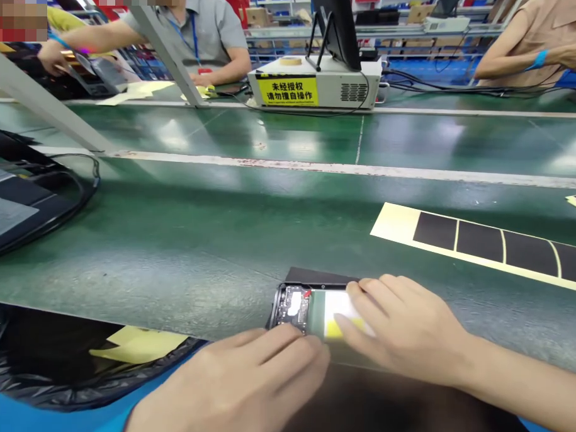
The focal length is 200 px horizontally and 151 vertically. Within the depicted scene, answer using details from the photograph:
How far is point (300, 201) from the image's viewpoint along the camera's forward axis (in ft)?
1.235

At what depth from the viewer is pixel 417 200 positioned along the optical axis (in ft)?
1.094

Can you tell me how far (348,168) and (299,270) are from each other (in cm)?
31.6

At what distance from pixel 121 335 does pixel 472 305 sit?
0.901 m

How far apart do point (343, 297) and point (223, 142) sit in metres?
1.321

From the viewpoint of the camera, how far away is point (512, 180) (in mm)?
336

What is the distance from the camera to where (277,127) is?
0.865 metres

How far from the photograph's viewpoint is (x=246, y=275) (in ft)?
0.958

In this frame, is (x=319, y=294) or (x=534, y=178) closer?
(x=319, y=294)

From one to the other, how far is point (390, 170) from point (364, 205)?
15.3cm

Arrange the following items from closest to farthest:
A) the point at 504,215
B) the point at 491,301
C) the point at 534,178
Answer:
the point at 491,301
the point at 504,215
the point at 534,178

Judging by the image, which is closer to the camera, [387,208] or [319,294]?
[319,294]

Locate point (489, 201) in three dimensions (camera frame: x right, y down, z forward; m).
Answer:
(0.379, -0.038, 0.310)

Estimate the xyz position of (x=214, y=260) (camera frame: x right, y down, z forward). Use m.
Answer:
(-0.108, 0.090, 0.321)

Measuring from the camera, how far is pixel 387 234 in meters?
0.295

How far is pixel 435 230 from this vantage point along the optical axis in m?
0.285

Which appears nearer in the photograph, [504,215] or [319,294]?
[319,294]

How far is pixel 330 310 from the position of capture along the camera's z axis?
0.196m

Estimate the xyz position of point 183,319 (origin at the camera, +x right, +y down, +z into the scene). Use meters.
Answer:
(-0.126, 0.171, 0.268)

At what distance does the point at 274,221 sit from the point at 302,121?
697 mm

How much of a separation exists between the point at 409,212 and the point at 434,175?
0.160m

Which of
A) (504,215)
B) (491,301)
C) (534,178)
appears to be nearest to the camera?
(491,301)

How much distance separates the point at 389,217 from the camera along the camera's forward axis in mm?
318
